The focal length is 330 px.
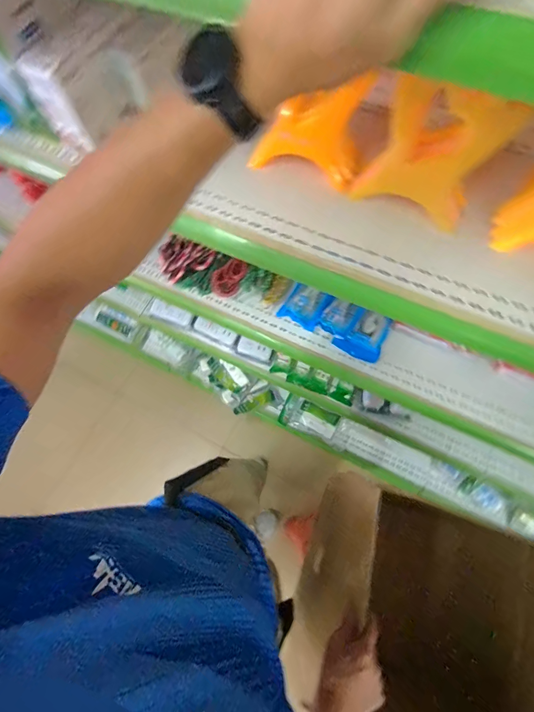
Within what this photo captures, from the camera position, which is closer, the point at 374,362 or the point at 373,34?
the point at 373,34

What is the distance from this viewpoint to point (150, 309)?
1.117m

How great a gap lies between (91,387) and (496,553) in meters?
1.866

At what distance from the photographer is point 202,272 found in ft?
2.643

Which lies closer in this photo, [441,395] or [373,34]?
[373,34]

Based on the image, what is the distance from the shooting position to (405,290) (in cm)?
43.8

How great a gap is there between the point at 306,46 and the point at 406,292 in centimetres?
31.6

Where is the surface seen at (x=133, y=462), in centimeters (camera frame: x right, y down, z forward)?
(-63.6, 50.7, 156.6)

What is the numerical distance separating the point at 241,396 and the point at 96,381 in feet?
3.158

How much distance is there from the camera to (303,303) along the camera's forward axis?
2.525 feet

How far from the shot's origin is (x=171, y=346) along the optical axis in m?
1.494

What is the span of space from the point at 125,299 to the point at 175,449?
75.2cm

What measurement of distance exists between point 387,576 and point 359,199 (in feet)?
3.214

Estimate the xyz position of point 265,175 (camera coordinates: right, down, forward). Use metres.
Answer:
(-0.002, -0.290, 0.529)

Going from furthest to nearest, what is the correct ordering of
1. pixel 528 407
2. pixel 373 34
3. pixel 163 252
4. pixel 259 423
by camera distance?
pixel 259 423 → pixel 163 252 → pixel 528 407 → pixel 373 34

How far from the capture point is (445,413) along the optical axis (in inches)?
27.61

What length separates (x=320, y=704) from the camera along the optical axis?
46.5 cm

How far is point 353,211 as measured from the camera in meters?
0.505

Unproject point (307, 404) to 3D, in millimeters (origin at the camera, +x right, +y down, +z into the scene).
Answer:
(170, 206, 1391)

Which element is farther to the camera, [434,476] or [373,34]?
[434,476]

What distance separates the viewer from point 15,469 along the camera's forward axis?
5.667 feet

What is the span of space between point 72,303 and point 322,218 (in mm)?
402

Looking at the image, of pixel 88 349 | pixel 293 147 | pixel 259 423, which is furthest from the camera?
pixel 88 349
